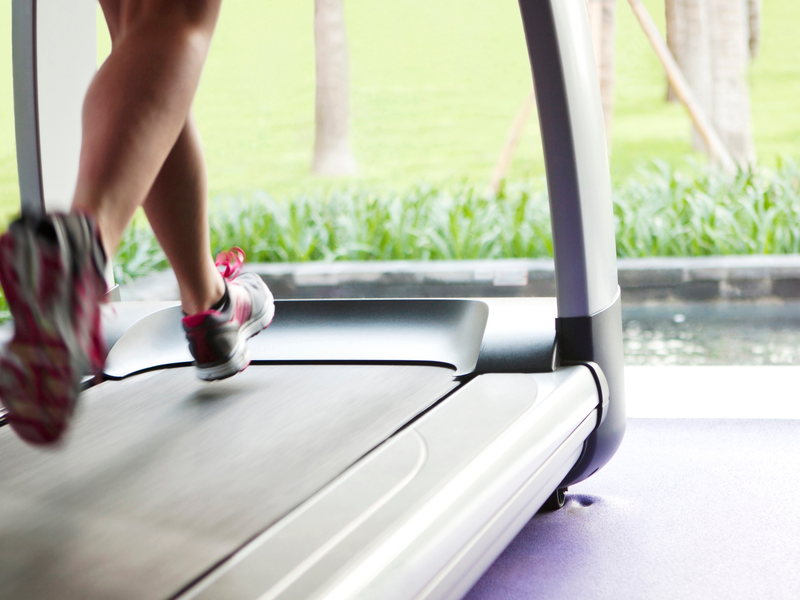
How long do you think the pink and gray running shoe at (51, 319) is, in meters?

Maybe 0.25 metres.

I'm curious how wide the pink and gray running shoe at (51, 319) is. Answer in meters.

That'd be about 0.10 metres.

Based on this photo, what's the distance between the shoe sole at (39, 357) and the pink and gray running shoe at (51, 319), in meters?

Just about 0.05 metres.

